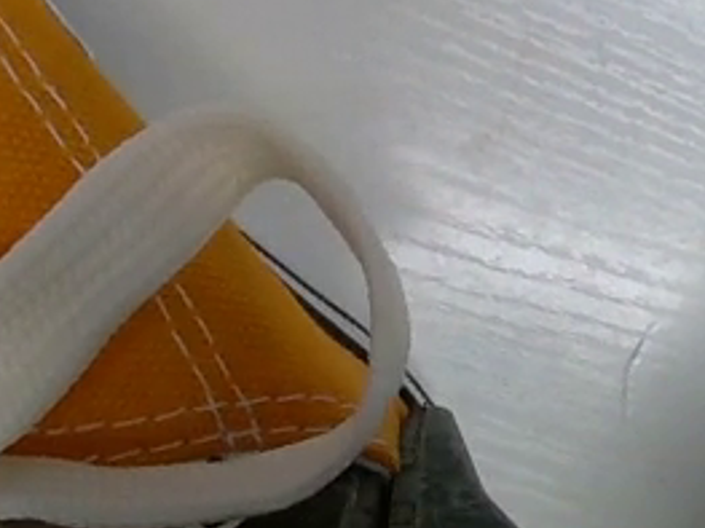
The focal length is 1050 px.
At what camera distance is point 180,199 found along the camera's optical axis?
113 millimetres

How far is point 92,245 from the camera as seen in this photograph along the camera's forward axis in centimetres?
10.8

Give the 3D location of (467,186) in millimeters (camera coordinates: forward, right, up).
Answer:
(168, 19, 12)

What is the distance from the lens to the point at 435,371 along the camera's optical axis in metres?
0.18

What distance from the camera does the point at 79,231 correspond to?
10.8cm

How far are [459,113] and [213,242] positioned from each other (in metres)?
0.06

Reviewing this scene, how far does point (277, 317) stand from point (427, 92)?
2.13 inches

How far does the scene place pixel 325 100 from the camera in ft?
0.53

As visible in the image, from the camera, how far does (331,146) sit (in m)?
0.16

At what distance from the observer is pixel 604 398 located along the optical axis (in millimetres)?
188

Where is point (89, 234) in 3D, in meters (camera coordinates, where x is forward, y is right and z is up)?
(0.108, -0.026, 0.003)

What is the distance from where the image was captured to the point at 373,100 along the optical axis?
161 millimetres

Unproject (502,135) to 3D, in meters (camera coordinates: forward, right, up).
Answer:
(0.166, 0.024, 0.020)

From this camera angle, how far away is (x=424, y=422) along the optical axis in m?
0.13

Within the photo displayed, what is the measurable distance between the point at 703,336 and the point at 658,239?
0.02m
